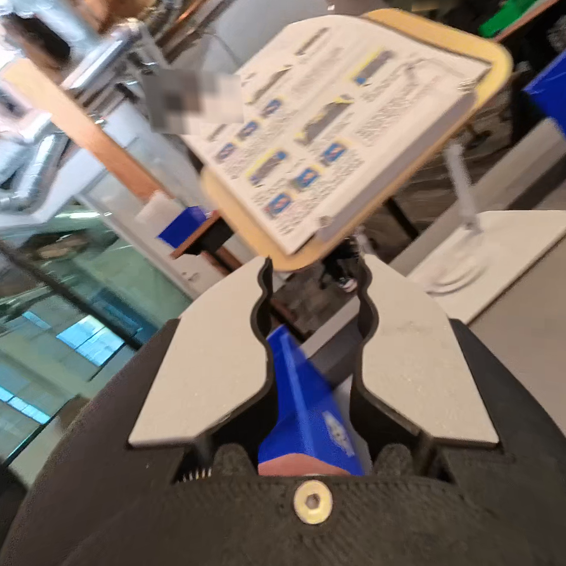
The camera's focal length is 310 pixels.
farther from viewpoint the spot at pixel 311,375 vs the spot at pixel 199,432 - The spot at pixel 311,375
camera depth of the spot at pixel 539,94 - 0.366 m
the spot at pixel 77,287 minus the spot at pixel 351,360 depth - 4.490 m
